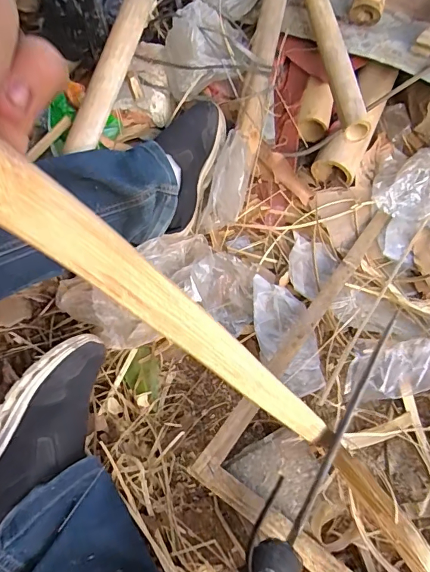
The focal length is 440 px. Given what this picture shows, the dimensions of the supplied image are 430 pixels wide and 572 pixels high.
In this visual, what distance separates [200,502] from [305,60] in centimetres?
76.1

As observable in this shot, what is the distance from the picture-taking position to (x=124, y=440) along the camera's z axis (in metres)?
0.544

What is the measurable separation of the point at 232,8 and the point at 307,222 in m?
0.454

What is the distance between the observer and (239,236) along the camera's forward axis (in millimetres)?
708

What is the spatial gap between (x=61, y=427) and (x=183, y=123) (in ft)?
1.570

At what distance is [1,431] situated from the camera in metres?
0.478

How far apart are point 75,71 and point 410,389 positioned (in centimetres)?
79.8

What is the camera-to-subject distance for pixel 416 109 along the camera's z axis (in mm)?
786

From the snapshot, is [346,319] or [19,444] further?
[346,319]

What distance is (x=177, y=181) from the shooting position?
2.163 feet

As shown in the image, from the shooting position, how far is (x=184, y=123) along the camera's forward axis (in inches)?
27.40

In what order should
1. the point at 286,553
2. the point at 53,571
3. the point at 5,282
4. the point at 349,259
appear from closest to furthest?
the point at 286,553, the point at 53,571, the point at 5,282, the point at 349,259

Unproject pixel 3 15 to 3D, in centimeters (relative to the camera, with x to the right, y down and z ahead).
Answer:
(-5.6, -7.2, 11.7)

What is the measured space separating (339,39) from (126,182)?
1.373ft

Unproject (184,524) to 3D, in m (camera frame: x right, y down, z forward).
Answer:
(-0.033, 0.263, 0.487)

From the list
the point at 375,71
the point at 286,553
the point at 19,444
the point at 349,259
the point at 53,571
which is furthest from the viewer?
the point at 375,71

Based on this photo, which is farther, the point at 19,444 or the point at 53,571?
the point at 19,444

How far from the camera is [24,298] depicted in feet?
2.110

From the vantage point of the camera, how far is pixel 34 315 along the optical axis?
636 millimetres

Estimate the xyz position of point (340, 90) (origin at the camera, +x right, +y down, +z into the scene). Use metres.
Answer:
(0.188, -0.294, 0.662)

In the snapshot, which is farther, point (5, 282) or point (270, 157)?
point (270, 157)

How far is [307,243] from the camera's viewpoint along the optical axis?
68.4 centimetres

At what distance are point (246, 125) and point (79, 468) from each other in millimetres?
555
